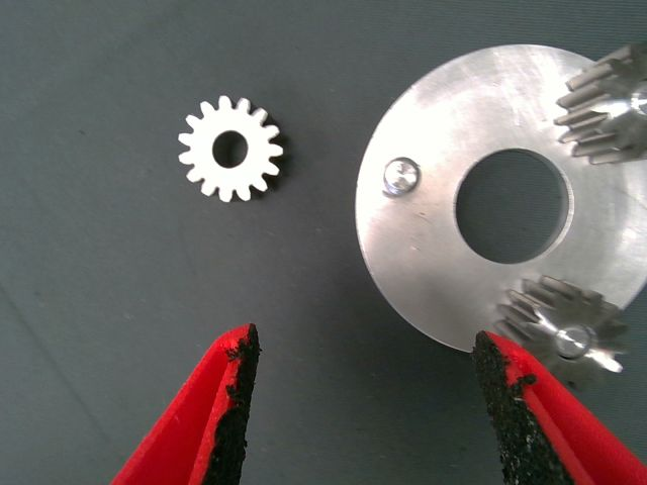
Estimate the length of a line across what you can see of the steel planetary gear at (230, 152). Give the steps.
True size ≈ 3.9 cm
Endpoints: (230, 101), (230, 199)
Size in pixels = 199 − 101 = 98 px
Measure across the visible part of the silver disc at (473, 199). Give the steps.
True size ≈ 10.9 cm
Endpoints: (358, 232), (602, 164)
Size in pixels = √((602 − 358)² + (232 − 164)²) = 253 px
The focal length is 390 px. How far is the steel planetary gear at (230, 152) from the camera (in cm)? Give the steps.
Depth = focal length × true size ÷ size in pixels = 390 × 3.9 ÷ 98 = 15.5 cm
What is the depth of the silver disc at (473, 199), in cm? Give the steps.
Depth = focal length × true size ÷ size in pixels = 390 × 10.9 ÷ 253 = 16.8 cm
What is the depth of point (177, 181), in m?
0.179
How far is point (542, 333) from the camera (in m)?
0.149
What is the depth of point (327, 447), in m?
0.192
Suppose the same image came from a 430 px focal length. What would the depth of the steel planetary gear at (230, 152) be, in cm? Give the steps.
Depth = focal length × true size ÷ size in pixels = 430 × 3.9 ÷ 98 = 17.1 cm
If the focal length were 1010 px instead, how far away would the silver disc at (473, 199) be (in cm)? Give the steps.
Depth = focal length × true size ÷ size in pixels = 1010 × 10.9 ÷ 253 = 43.5 cm
